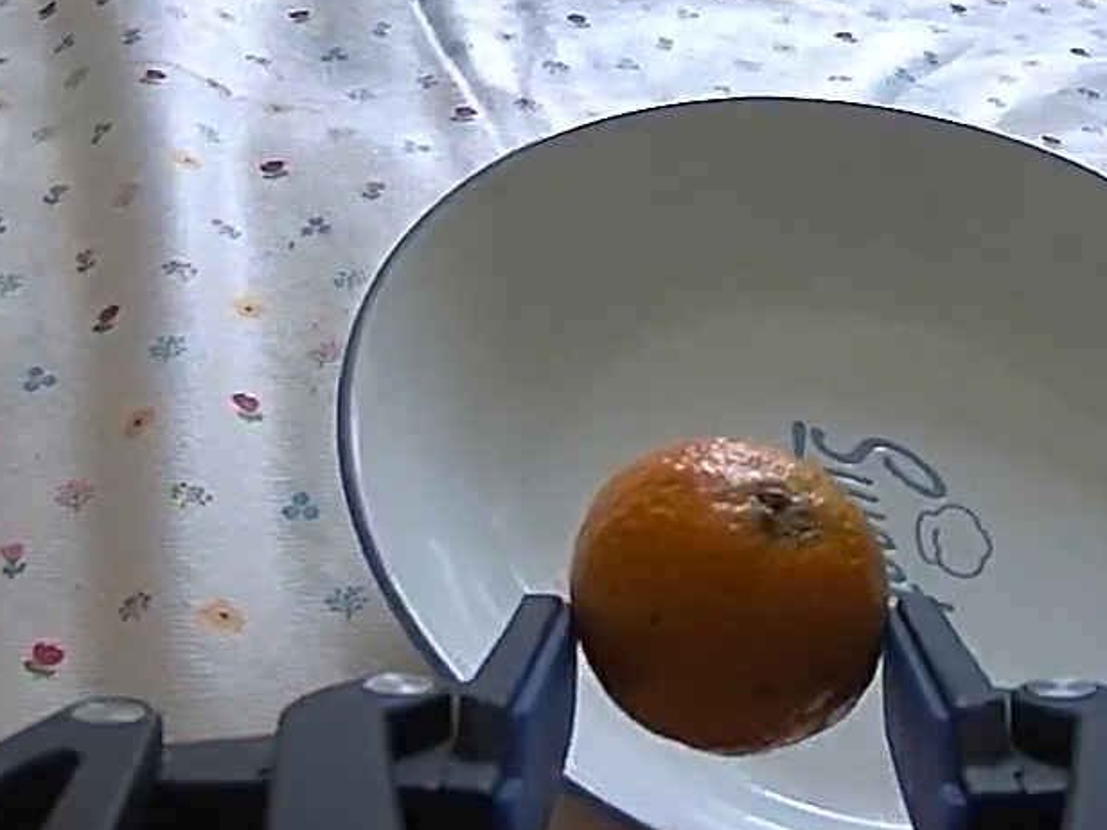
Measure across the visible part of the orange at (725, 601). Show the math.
Real span ≈ 3.4 cm
Opposite edges: (700, 748), (753, 444)
Span in the image = √((753 − 700)² + (748 − 444)²) = 309 px
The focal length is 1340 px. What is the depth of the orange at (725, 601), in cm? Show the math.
Depth = focal length × real span ÷ span in the image = 1340 × 3.4 ÷ 309 = 14.7 cm
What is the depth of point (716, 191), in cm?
30.2
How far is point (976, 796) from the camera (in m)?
0.098
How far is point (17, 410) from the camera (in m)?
0.251
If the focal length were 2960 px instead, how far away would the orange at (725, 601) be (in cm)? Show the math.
Depth = focal length × real span ÷ span in the image = 2960 × 3.4 ÷ 309 = 32.6 cm
